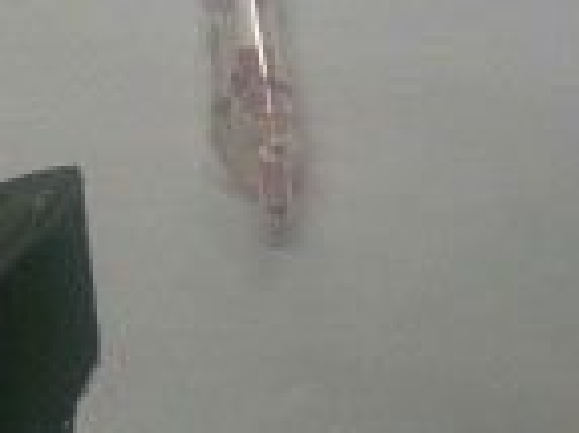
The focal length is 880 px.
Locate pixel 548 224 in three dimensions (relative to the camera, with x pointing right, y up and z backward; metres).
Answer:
(0.046, -0.001, -0.153)

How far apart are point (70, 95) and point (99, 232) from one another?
1.41 inches

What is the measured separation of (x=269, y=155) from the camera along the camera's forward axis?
0.163 meters

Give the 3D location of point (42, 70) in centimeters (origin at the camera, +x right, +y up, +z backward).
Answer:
(-5.2, 3.1, -18.8)

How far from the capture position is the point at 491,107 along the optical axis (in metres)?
0.169

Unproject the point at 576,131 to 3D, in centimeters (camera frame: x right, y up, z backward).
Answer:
(5.4, 1.6, -16.3)

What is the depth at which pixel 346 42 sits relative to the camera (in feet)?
0.599

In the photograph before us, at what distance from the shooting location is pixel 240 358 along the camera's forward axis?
146 millimetres

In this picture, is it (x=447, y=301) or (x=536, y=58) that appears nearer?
(x=447, y=301)

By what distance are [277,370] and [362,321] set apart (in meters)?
0.016

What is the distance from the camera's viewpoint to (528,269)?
0.149 meters

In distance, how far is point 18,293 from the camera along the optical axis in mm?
82

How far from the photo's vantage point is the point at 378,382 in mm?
141

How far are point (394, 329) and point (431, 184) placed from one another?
0.099 feet

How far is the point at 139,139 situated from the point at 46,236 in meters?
0.087

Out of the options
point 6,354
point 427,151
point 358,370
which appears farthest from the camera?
point 427,151

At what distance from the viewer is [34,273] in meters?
0.086

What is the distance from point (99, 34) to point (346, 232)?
7.5cm

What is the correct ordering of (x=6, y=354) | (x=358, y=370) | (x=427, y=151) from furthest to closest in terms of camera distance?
(x=427, y=151) > (x=358, y=370) > (x=6, y=354)

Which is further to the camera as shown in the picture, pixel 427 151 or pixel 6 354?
pixel 427 151

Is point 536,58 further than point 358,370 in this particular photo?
Yes

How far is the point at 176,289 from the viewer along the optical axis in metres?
0.155

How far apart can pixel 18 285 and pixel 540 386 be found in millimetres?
87
